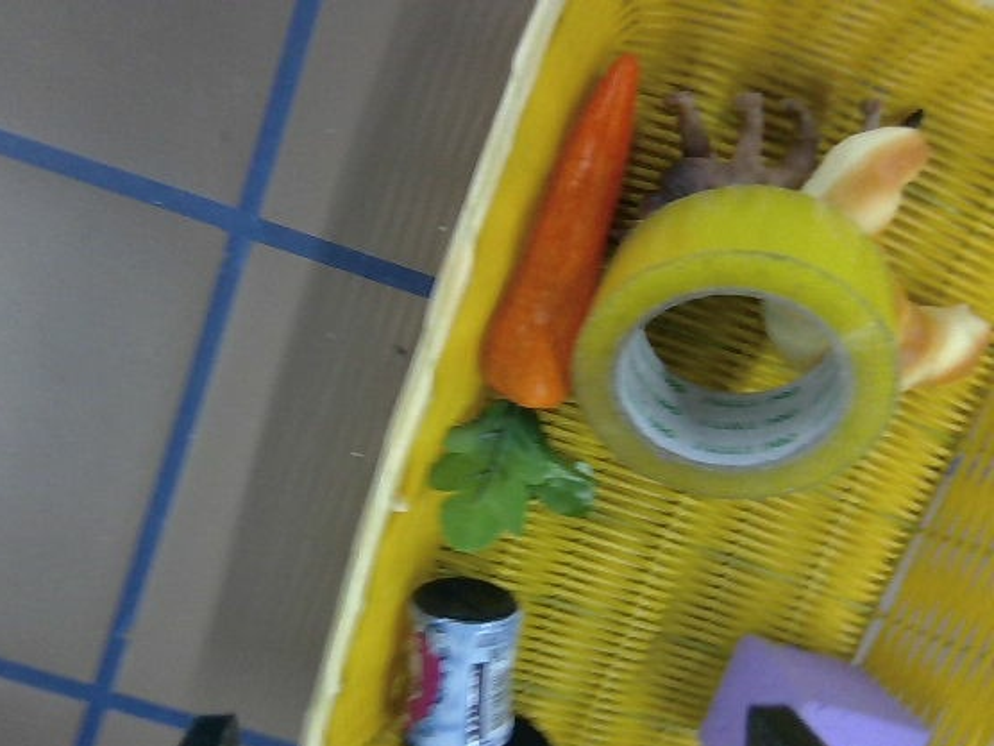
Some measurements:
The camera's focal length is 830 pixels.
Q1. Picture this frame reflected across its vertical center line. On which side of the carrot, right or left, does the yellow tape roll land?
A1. Left

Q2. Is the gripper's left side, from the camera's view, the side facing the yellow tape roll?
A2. No

